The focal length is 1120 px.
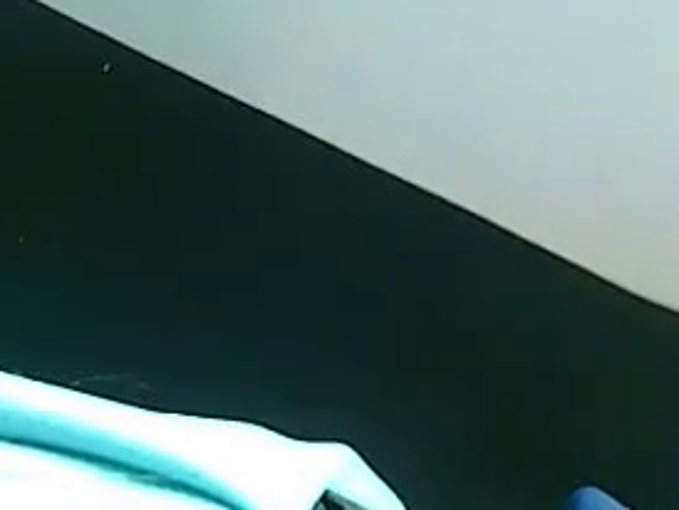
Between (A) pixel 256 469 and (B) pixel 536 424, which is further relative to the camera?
(B) pixel 536 424

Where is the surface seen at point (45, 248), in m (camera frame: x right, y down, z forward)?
(-0.112, -0.002, 0.429)

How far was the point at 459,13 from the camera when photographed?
0.432 meters

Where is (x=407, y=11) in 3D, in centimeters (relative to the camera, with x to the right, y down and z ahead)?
(2.6, -9.4, 44.0)

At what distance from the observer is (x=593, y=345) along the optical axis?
469 mm

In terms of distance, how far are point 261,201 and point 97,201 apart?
0.219 ft

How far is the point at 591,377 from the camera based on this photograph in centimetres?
46.0

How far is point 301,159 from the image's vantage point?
0.485 metres

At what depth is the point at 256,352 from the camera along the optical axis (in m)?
0.427

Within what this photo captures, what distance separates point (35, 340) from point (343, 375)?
0.115m

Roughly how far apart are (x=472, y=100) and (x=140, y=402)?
7.00 inches

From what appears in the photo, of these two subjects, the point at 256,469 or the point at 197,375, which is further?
the point at 197,375

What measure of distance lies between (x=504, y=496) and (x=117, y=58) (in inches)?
9.69

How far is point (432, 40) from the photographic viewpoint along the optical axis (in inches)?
17.52

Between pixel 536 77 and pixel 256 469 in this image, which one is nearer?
pixel 256 469

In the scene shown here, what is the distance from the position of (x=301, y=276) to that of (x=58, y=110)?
0.401 feet

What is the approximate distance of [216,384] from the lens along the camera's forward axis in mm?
415

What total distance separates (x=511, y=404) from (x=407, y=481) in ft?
0.191

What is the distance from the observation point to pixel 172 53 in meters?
0.506

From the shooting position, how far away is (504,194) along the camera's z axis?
1.587 ft

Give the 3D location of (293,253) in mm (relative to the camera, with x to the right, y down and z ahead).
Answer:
(-19, 0, 456)
